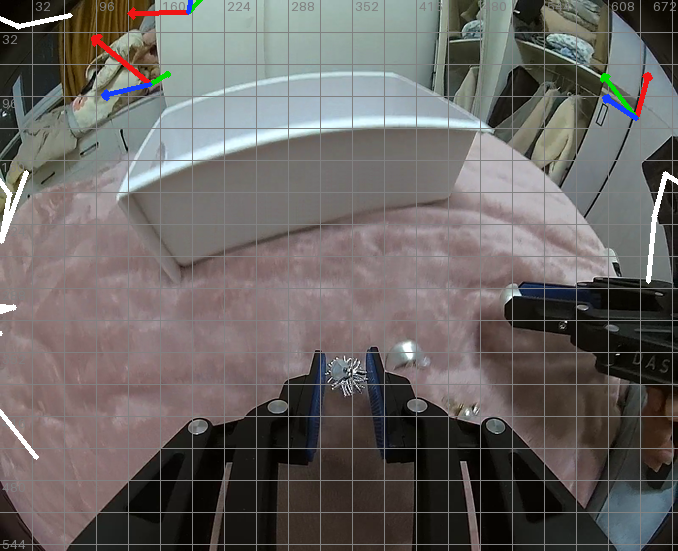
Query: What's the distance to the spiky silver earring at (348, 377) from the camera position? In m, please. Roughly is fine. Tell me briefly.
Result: I'd say 0.12m.
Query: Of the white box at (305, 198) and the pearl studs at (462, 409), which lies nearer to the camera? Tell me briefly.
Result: The pearl studs is nearer the lens.
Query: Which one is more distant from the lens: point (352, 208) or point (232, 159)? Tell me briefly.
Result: Point (352, 208) is the farther one.
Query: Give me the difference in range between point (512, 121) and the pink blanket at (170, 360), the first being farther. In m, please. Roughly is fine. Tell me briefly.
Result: 0.96m more distance.
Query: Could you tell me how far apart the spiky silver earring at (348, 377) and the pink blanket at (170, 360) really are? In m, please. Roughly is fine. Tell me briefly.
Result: Estimated: 0.12m.
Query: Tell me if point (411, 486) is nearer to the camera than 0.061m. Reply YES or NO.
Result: NO.
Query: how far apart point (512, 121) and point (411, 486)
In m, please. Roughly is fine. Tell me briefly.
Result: Straight line: 1.86m.
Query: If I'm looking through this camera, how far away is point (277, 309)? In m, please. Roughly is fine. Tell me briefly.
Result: Depth: 0.17m.
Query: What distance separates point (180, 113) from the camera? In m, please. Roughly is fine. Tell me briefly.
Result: The depth is 0.19m.
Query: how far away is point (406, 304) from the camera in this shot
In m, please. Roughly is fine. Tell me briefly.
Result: The camera is 0.18m from point (406, 304).
